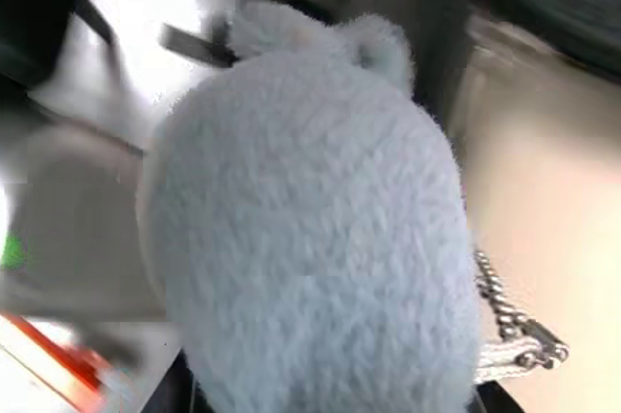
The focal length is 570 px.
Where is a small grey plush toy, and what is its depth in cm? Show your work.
Location: (308, 251)
Opposite edges: (179, 326), (473, 271)
Size in the image = sqrt((473 - 179)^2 + (326 - 271)^2) = 299 px
True size ≈ 3.4 cm
Distance from the camera = focal length * true size / size in the image = 570 * 3.4 / 299 = 6.5 cm
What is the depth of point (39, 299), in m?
0.226
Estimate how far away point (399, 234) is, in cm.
6.0
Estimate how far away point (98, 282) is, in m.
0.246
